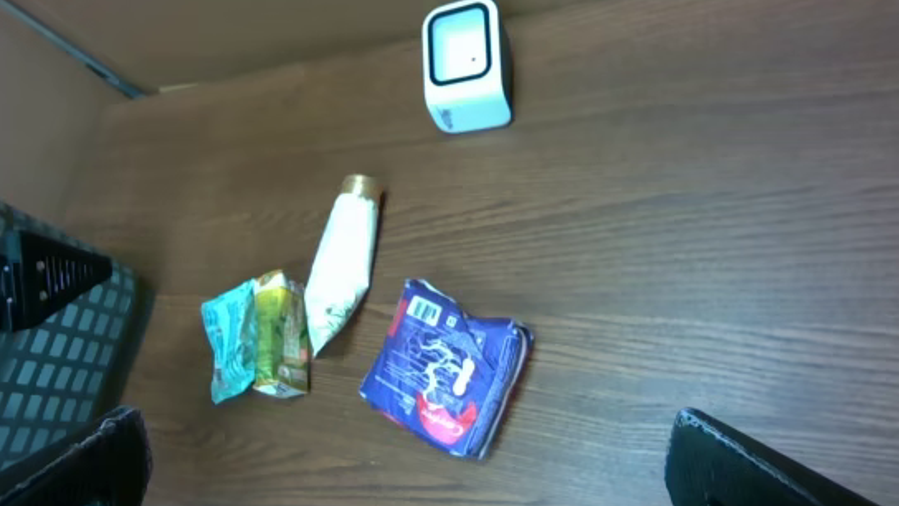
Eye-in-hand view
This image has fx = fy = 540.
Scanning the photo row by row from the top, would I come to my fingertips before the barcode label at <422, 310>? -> No
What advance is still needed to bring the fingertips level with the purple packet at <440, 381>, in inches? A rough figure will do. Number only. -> 12
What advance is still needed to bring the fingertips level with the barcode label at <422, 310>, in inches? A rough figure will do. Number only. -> 14
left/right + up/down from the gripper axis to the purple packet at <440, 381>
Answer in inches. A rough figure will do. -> right: 1 / down: 9
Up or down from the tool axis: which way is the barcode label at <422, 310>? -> down
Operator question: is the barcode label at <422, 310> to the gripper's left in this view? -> No
